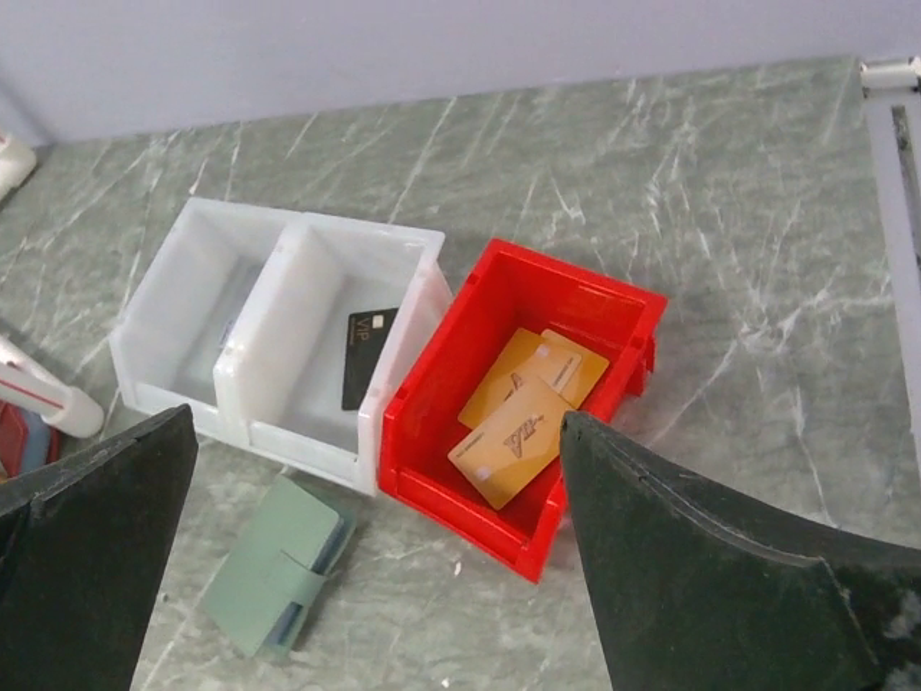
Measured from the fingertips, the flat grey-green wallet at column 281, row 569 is 306 millimeters away.
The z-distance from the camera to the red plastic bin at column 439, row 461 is 445 millimeters.
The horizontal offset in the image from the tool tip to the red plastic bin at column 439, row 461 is 35 millimeters to the right.
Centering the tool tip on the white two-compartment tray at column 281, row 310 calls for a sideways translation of 83 millimeters to the left.
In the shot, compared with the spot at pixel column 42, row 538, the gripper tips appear higher.
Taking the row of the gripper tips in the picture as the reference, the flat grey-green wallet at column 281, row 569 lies below it.
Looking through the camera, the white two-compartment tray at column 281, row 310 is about 469 millimeters away.
